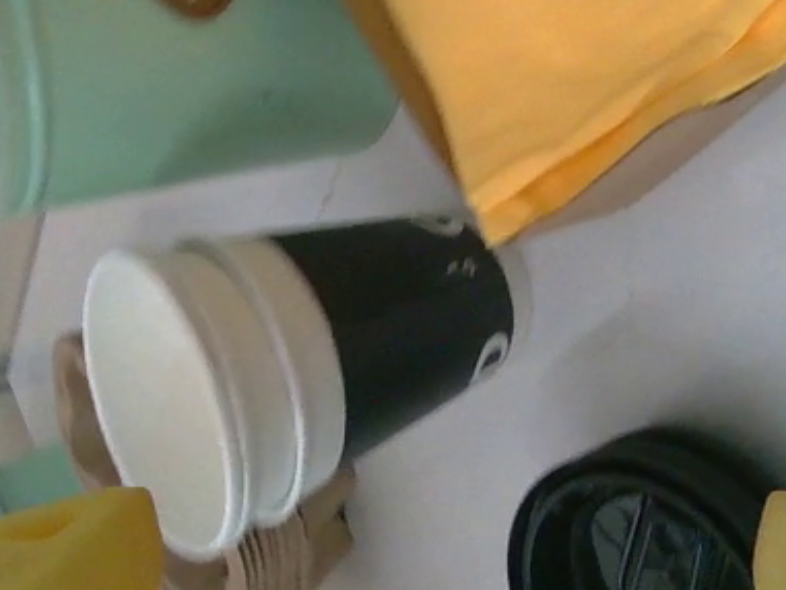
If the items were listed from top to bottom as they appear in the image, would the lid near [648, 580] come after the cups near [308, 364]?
Yes

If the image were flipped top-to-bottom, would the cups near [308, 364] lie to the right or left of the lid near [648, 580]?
Left

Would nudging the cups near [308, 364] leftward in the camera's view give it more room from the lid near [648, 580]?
Yes

